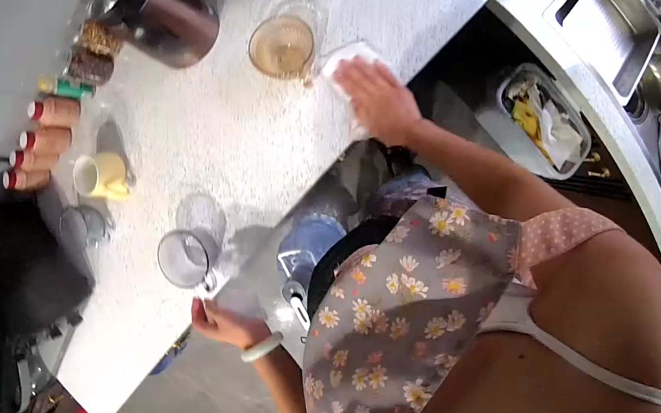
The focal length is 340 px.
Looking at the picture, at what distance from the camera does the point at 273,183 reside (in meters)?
0.580

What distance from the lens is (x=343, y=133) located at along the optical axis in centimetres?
55.7

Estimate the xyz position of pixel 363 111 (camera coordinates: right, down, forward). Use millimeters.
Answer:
(54, -153, 524)

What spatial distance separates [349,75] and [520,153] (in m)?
0.418

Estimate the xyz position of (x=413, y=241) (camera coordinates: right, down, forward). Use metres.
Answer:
(0.061, 0.025, 0.242)

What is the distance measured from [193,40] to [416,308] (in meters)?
0.576

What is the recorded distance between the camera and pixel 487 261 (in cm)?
20.3

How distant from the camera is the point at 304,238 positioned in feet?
3.585

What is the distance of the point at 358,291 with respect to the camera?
0.913ft

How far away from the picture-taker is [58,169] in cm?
62.4

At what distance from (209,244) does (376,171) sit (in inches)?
32.24

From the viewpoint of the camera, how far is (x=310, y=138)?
0.566 metres

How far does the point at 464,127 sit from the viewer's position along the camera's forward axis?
1.249 metres

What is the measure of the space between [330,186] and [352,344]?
1087 mm

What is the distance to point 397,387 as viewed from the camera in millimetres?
203

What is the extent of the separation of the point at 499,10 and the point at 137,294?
0.955 m

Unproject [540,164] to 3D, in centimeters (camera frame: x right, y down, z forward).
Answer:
(45.9, -9.1, 62.7)

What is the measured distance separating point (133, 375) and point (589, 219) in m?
0.944
